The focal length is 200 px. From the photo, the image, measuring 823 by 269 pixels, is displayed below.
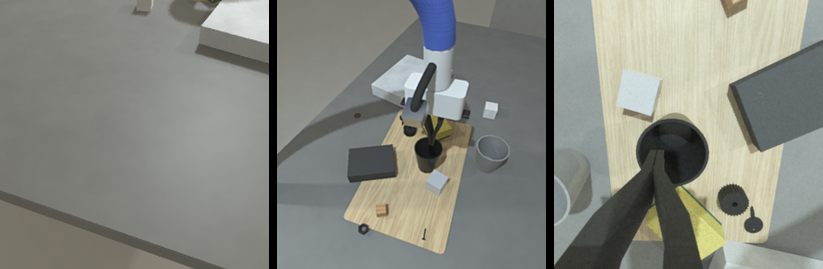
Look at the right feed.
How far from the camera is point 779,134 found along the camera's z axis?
23.4 centimetres

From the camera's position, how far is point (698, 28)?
0.23 meters

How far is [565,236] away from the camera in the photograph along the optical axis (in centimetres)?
31.1

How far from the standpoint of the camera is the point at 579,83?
24.3 cm

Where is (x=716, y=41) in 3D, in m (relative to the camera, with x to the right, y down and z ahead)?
(0.032, -0.105, 0.232)

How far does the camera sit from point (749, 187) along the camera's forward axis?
290mm

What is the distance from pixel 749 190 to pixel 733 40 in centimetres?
19.7

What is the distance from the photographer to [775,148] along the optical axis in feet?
0.90

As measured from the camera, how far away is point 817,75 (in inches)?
8.50

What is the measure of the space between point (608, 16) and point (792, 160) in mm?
289

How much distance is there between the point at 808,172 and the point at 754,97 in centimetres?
14.7

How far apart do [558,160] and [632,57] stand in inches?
5.67

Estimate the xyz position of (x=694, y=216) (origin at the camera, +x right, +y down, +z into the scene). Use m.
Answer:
(0.007, 0.104, 0.258)

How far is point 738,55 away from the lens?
0.778 feet

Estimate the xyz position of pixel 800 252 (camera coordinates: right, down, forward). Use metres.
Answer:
(0.176, 0.187, 0.330)

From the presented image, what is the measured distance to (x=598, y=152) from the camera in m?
0.27
